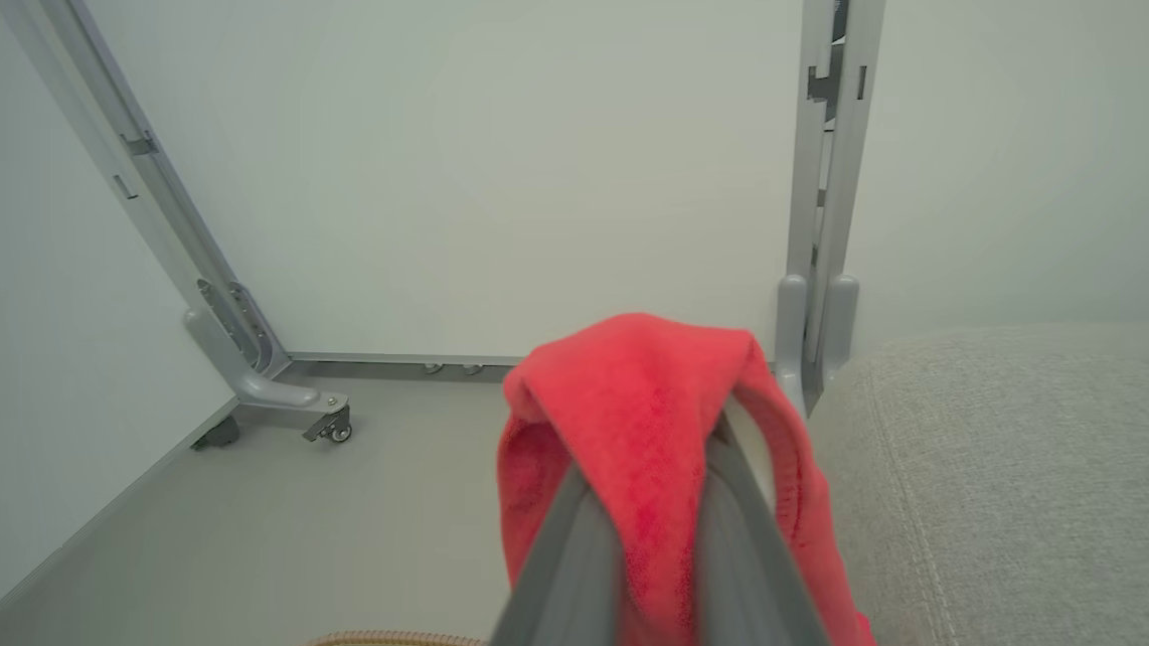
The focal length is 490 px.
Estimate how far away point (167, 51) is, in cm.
65.2
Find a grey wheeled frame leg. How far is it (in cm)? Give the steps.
Position in the image: (264, 393)
Opposite edges: (190, 333), (349, 433)
Apparent size = √((349 − 190)² + (433 − 333)²) = 188 px
Physical size ≈ 29.2 cm
Distance = focal length × physical size / apparent size = 490 × 29.2 / 188 = 76.1 cm
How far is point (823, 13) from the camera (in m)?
0.53
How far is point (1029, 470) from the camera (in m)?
0.27
